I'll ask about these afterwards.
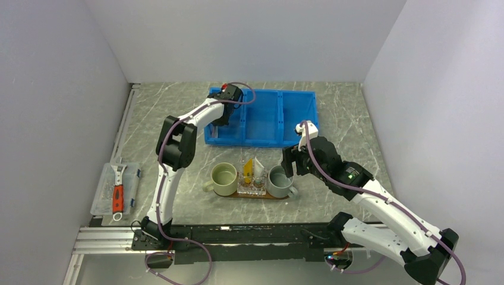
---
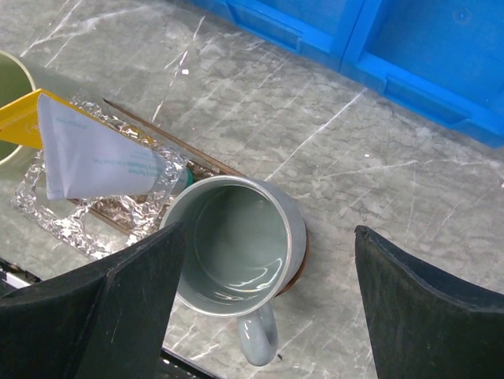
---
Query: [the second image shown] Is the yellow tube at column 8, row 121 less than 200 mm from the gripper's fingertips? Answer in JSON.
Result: {"result": true}
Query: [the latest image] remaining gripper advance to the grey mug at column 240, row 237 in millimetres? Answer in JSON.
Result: {"result_mm": 78}
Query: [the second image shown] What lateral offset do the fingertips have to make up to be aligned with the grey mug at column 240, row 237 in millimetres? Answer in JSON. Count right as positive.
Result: {"right_mm": -30}
